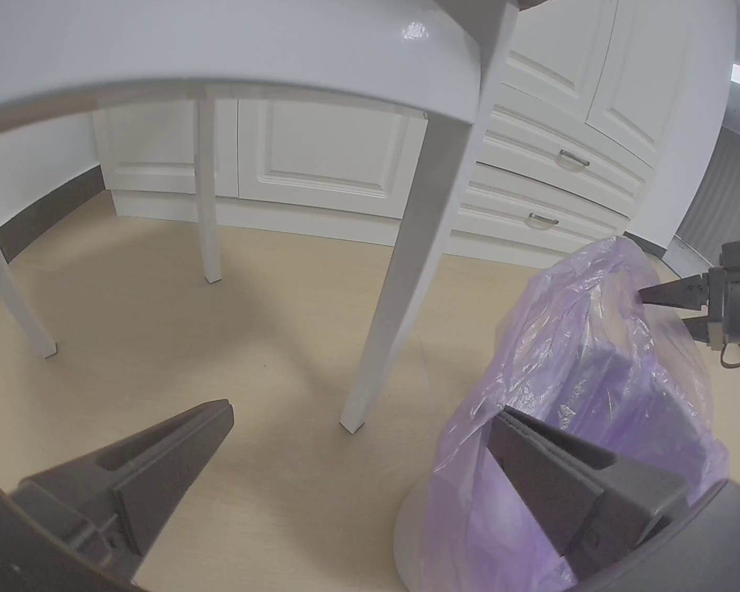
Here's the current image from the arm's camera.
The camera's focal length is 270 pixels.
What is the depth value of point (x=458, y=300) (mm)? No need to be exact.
591
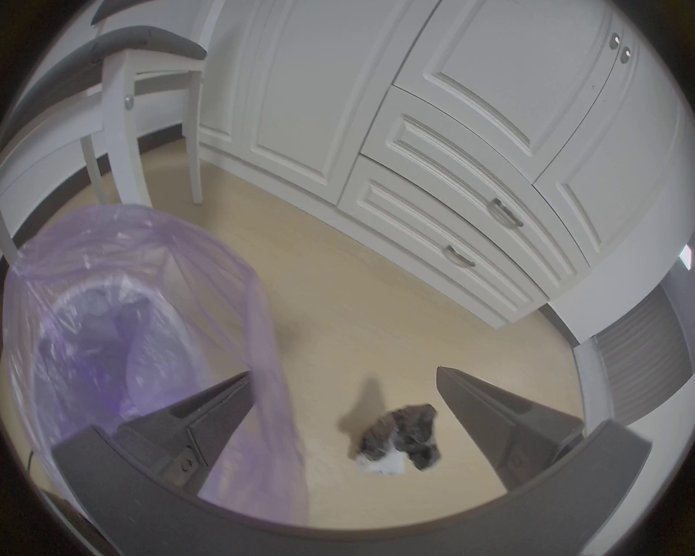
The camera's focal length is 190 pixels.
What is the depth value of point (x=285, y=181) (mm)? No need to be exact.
564
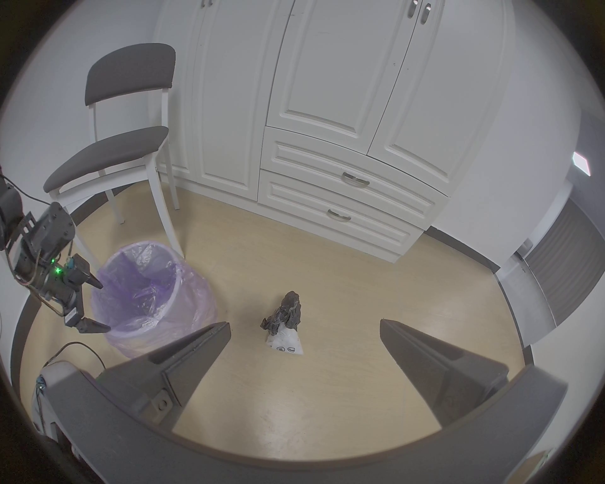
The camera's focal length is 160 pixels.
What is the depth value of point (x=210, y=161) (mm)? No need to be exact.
700
